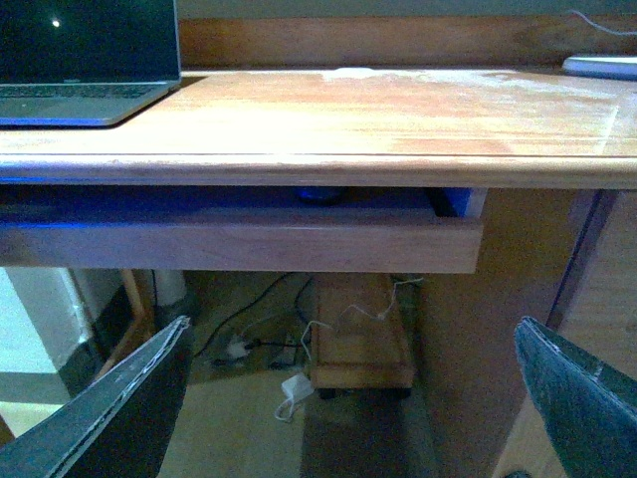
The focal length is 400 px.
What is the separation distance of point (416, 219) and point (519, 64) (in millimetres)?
566

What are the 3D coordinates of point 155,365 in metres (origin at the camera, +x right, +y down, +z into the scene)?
(-0.033, 0.025, 0.080)

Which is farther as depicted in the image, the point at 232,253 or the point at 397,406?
the point at 397,406

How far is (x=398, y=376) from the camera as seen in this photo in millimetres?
1047

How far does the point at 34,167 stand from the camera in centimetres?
30.5

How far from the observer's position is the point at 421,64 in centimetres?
73.5

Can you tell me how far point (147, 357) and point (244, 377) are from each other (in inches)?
44.17

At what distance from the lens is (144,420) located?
0.078m

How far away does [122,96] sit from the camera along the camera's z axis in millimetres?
452

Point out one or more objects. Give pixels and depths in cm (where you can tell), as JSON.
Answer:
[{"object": "slightly open drawer", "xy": [239, 247], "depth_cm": 35.5}, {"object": "mouse", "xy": [320, 193]}, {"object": "wooden box", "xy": [360, 339]}]

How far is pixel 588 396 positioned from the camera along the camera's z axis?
0.253 ft

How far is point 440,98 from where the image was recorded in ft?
1.622

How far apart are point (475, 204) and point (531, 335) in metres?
0.263

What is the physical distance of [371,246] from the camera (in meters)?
0.350

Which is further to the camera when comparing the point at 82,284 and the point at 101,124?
the point at 82,284

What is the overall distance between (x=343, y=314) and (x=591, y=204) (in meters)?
0.912

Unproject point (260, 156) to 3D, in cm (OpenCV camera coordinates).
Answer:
(-4.6, -6.8, 30.8)

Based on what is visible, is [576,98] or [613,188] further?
[576,98]
